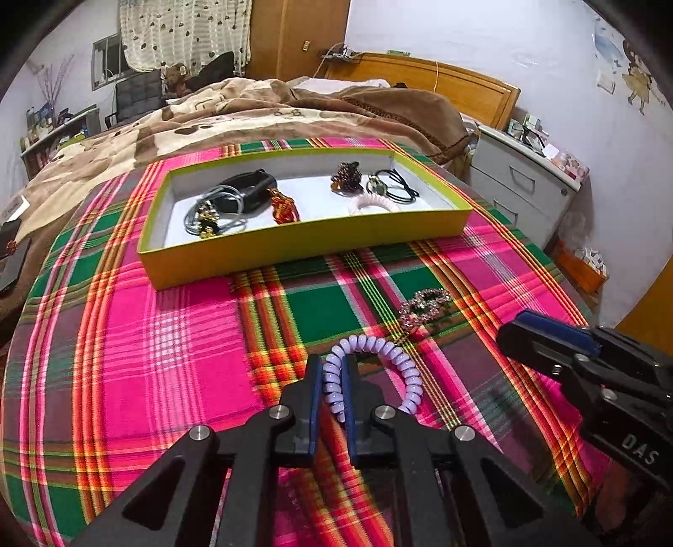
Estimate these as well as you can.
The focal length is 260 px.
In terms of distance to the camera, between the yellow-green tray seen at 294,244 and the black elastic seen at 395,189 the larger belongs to the black elastic.
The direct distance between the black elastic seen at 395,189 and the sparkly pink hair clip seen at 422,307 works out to 7 inches.
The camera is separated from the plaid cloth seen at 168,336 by 5 inches.
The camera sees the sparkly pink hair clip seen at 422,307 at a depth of 6 inches.
